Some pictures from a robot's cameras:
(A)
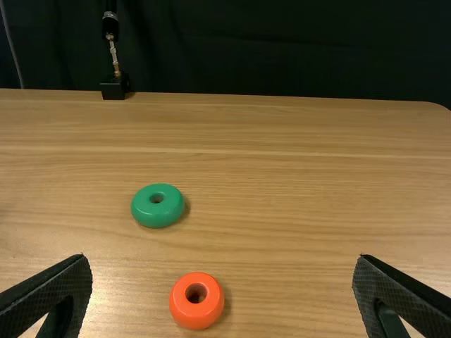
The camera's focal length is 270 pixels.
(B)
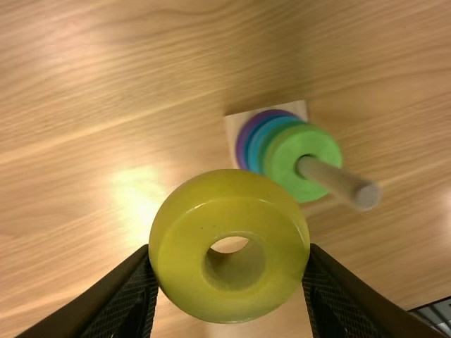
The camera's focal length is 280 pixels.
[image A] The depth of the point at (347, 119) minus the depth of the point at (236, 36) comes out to -12 centimetres.
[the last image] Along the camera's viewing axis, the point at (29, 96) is 27 centimetres out.
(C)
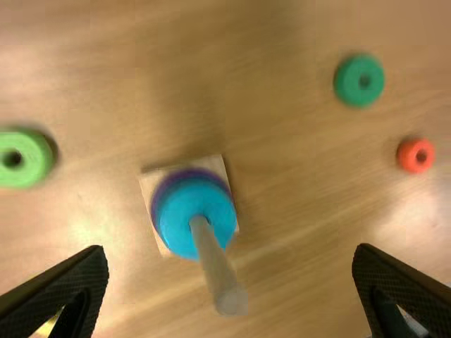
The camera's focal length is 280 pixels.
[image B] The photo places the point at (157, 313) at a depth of 33 centimetres.
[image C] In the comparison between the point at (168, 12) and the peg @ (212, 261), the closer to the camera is the peg @ (212, 261).
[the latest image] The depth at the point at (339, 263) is 35 centimetres.
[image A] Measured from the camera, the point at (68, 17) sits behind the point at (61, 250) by 37 centimetres.
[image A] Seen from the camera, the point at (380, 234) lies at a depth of 29 centimetres.
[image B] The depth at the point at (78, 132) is 28 centimetres.
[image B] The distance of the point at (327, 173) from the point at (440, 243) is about 31 centimetres.
